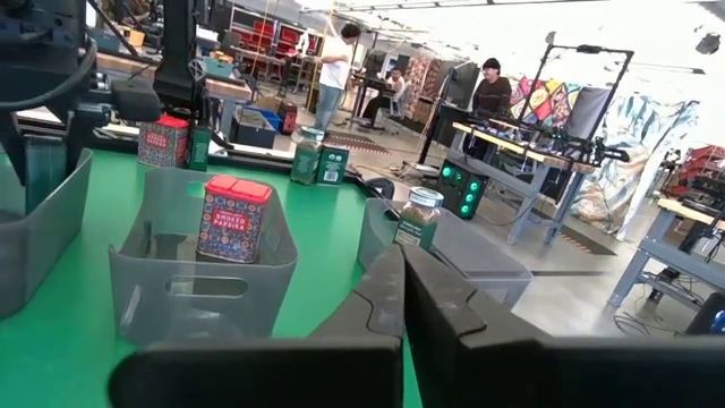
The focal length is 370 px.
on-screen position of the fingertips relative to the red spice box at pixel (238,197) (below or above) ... below
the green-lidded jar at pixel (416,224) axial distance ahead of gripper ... 351 millimeters
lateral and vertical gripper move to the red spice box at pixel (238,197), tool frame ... 129 millimeters left / 63 millimeters down
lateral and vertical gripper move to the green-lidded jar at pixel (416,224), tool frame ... 62 millimeters right / 143 millimeters down
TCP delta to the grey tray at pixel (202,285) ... 134 millimeters left / 104 millimeters down / 148 millimeters forward
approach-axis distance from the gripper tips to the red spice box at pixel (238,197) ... 235 millimeters
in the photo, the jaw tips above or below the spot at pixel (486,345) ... above
